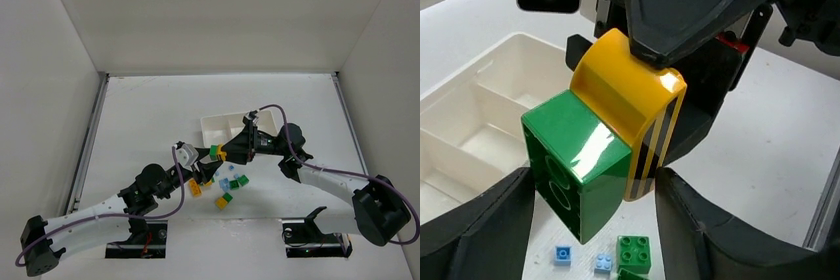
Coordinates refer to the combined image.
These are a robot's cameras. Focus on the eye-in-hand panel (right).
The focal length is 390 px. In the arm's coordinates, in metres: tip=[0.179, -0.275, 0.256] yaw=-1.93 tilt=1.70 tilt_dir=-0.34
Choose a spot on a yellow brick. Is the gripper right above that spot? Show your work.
Yellow brick: at (624, 93)
Going straight down, the gripper lands at: (600, 176)
Error right in the image: about 0.005 m
Error up in the image: about -0.007 m (measured in the arm's xy plane; from this camera angle, the point appears above the landing spot)
Image right, in the arm's axes = (cos(yaw), sin(yaw)) = (cos(-1.93), sin(-1.93)) = (-0.352, -0.936)
Image up, in the arm's axes = (-sin(yaw), cos(yaw)) = (0.936, -0.352)
Move = error right * image right + error up * image up = 0.005 * (-0.352, -0.936) + (-0.007) * (0.936, -0.352) = (-0.008, -0.002) m
New position = tip + move = (0.179, -0.275) + (-0.008, -0.002) = (0.171, -0.277) m
Distance to move = sqrt((-0.008)^2 + (-0.002)^2) = 0.008 m
Lined up (within 0.02 m)? 0.008 < 0.02, so yes
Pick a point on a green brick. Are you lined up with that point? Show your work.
Green brick: at (579, 168)
Going straight down, the gripper lands at: (600, 176)
Error right in the image: about -0.008 m
Error up in the image: about -0.025 m (measured in the arm's xy plane; from this camera angle, the point appears above the landing spot)
Image right, in the arm's axes = (cos(yaw), sin(yaw)) = (cos(-1.93), sin(-1.93)) = (-0.352, -0.936)
Image up, in the arm's axes = (-sin(yaw), cos(yaw)) = (0.936, -0.352)
Move = error right * image right + error up * image up = -0.008 * (-0.352, -0.936) + (-0.025) * (0.936, -0.352) = (-0.021, 0.016) m
New position = tip + move = (0.179, -0.275) + (-0.021, 0.016) = (0.158, -0.259) m
Distance to move = sqrt((-0.021)^2 + 0.016^2) = 0.026 m
Lined up (within 0.02 m)? 0.026 >= 0.02, so no
